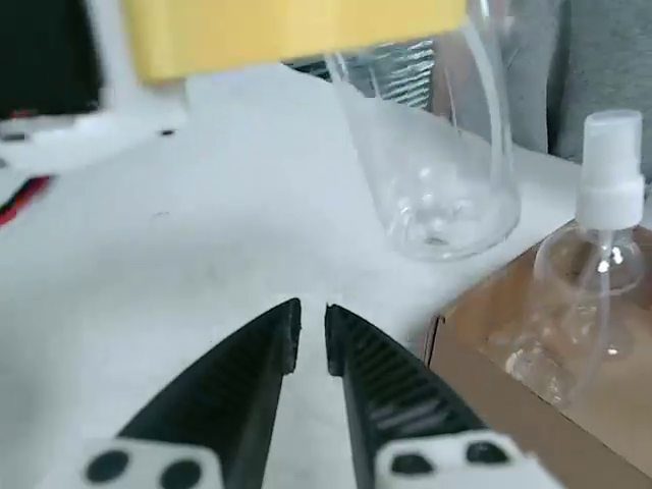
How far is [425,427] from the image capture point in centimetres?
8.6

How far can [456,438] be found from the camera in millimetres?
82

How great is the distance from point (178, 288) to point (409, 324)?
14.9cm

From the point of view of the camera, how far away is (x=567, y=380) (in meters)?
0.25

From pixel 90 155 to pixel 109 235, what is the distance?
11.27 inches

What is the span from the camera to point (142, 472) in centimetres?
7.1

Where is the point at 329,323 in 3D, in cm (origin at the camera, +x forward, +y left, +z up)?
(13.3, 0.2, -2.3)

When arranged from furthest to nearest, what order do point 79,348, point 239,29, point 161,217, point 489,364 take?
1. point 161,217
2. point 79,348
3. point 489,364
4. point 239,29

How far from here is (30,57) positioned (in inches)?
2.85

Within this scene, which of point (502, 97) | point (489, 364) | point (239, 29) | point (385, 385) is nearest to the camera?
point (239, 29)

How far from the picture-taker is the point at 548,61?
43.4cm

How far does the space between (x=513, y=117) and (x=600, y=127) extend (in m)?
0.33

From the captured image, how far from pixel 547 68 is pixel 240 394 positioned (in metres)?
0.45

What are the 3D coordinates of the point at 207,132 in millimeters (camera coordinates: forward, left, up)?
(466, 131, 113)

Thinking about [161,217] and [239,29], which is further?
[161,217]

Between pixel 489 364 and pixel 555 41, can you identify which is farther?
pixel 555 41

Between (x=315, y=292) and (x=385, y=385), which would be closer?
(x=385, y=385)

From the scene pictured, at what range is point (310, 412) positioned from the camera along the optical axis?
233mm

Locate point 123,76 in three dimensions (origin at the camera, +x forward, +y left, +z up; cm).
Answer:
(7.7, 3.5, 2.8)

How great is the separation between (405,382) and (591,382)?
0.19 meters

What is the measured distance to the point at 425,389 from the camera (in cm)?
9.8

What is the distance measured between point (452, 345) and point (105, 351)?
191 mm

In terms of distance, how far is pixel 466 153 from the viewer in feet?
1.43
